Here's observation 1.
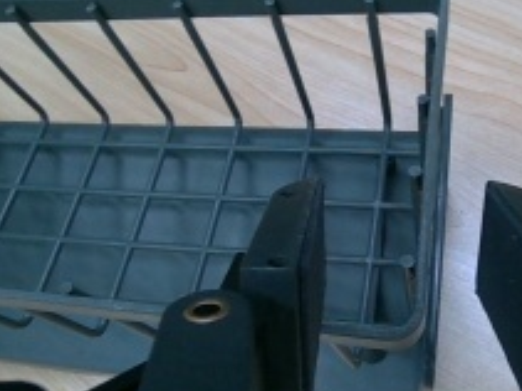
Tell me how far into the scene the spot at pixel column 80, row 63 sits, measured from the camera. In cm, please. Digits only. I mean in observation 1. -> 31.3
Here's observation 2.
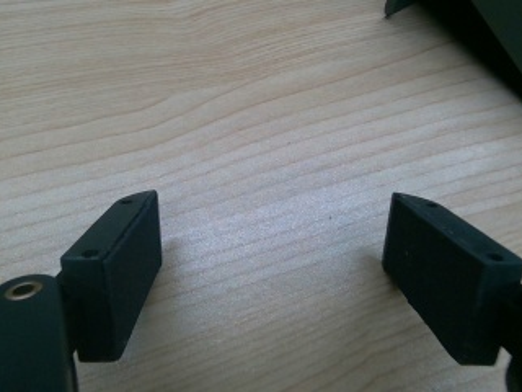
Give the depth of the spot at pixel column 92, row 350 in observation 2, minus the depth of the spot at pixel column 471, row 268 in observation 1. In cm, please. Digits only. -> -12.7
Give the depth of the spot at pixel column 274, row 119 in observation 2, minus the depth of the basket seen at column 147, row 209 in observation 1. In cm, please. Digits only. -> -7.8
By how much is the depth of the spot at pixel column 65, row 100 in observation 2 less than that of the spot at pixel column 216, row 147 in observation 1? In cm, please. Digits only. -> 8.2
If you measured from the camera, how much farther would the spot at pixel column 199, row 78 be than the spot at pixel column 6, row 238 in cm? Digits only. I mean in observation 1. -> 5.3
